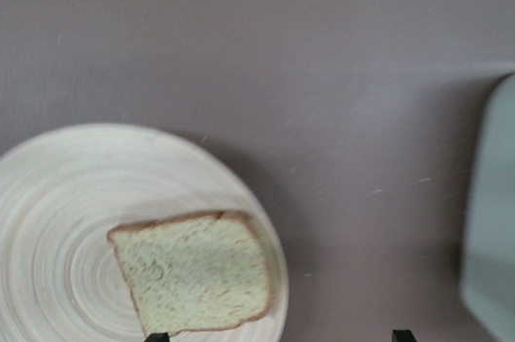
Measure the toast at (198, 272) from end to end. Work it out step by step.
Physical size ≈ 14.0 cm
Edges: (127, 285), (274, 259)
Size in pixels = sqrt((274 - 127)^2 + (285 - 259)^2) = 149 px
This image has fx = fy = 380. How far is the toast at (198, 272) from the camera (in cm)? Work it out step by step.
Distance from the camera = focal length * physical size / size in pixels = 380 * 14.0 / 149 = 35.7 cm
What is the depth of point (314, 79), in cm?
34.4
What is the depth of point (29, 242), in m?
0.339
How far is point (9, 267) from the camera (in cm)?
34.1
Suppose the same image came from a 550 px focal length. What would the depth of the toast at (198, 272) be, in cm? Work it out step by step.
Distance from the camera = focal length * physical size / size in pixels = 550 * 14.0 / 149 = 51.7 cm
